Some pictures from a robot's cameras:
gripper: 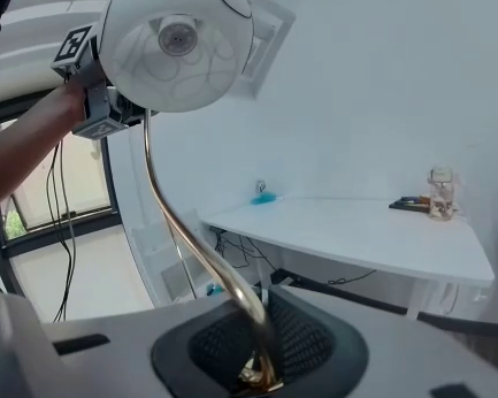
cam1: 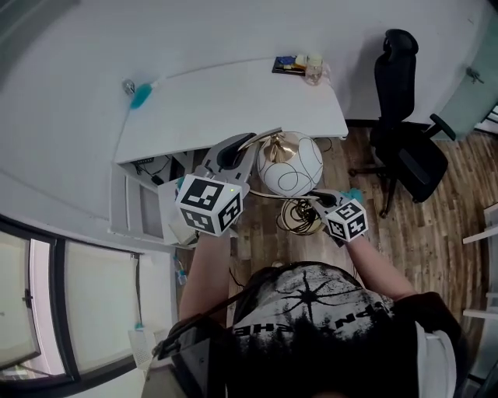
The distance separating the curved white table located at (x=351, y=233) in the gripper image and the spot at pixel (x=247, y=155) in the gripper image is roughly 957 millimeters.
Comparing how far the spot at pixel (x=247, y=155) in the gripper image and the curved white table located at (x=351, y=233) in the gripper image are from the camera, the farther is the spot at pixel (x=247, y=155) in the gripper image.
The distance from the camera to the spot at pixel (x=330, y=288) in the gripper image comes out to 1098 millimeters.
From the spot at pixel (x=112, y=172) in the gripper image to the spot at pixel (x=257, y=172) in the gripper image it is 945 millimeters.
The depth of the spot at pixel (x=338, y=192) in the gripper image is 938 millimeters.
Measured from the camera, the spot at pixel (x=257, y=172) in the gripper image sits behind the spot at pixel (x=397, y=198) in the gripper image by 639 millimeters.
